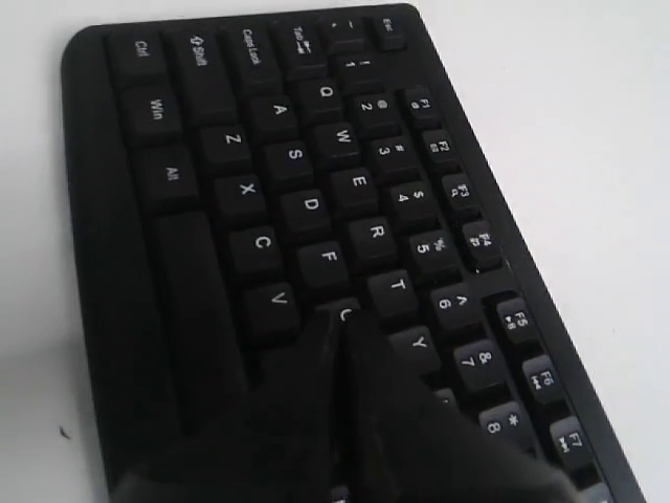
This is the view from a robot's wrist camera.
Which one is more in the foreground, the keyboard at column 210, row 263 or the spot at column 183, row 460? the spot at column 183, row 460
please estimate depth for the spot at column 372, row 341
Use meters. approximately 0.099m
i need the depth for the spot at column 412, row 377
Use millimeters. approximately 87mm
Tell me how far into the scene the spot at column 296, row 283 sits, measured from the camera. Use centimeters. approximately 15.7cm
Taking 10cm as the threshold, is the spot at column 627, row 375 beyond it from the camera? yes
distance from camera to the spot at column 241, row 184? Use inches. approximately 6.5in
